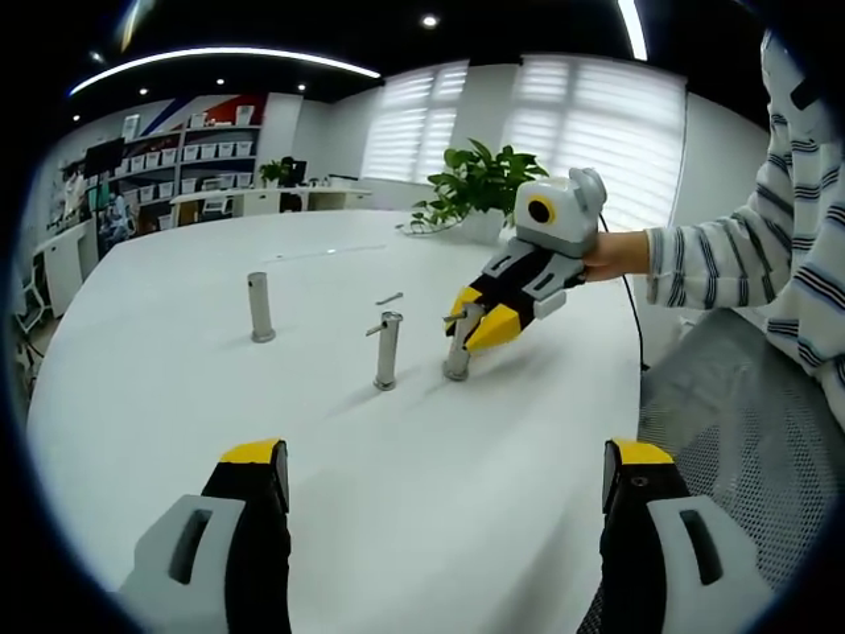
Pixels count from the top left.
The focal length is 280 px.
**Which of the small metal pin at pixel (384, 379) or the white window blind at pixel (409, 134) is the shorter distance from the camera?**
The small metal pin

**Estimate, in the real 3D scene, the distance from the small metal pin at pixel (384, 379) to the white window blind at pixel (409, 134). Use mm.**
About 3830 mm

